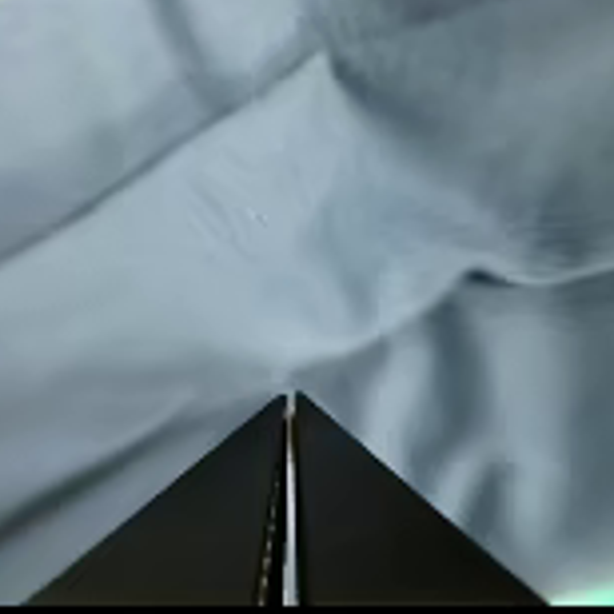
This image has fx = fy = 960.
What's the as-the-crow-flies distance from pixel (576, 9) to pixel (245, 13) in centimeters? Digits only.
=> 9.3
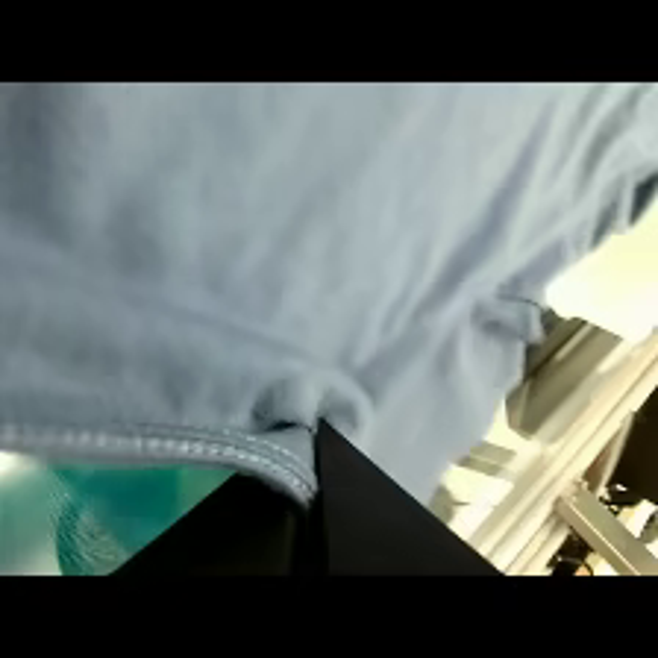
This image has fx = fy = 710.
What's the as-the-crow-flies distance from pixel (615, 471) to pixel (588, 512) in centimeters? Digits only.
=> 15.0
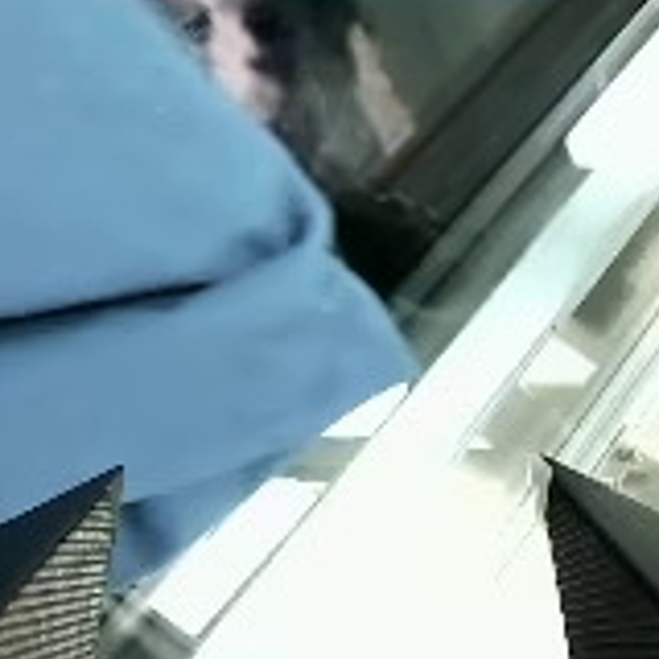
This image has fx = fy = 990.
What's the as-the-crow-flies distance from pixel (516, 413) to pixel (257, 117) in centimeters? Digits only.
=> 18.7
